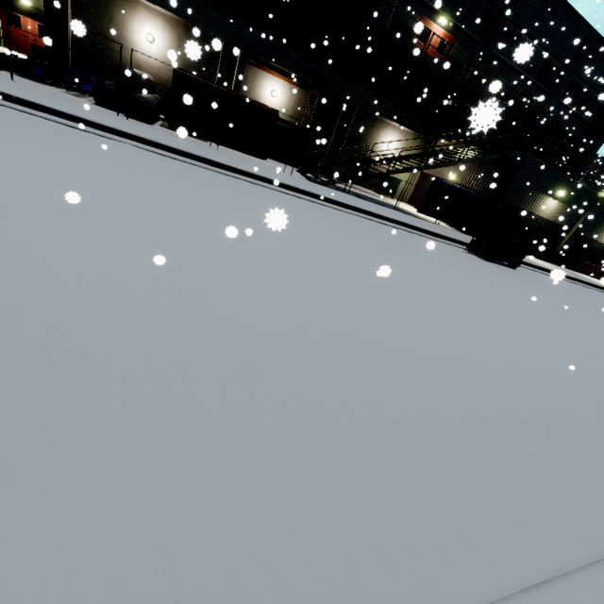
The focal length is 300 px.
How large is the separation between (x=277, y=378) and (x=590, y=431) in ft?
13.5

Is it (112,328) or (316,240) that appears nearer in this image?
(112,328)

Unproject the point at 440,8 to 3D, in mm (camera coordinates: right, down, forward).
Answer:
(8613, -18254, 18812)

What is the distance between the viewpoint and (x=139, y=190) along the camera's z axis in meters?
5.71

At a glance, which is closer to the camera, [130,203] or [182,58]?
[130,203]

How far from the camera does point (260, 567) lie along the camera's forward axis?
5.03 feet

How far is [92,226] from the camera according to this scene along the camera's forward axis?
3920 mm

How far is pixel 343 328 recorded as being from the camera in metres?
3.89

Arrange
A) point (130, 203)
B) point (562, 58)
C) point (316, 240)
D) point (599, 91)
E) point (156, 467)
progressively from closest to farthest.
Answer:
point (156, 467)
point (130, 203)
point (316, 240)
point (562, 58)
point (599, 91)

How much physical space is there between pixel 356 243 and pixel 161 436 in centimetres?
689

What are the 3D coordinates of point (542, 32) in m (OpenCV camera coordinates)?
(16.73, -18.76, 21.03)

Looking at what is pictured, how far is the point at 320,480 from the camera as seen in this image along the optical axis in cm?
203

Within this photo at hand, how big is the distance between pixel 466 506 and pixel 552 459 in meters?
1.56

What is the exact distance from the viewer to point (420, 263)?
859 centimetres

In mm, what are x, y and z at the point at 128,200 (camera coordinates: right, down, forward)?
(-2908, -1703, 5070)

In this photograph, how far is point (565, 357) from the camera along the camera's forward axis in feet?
19.6

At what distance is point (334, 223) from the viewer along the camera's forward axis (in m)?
9.22

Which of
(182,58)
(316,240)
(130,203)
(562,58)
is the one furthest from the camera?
(562,58)

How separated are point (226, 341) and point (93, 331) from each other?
1075 mm

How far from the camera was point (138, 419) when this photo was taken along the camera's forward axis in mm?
1950

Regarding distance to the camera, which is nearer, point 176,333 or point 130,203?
point 176,333

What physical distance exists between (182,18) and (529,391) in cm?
2076

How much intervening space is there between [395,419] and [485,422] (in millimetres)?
1200
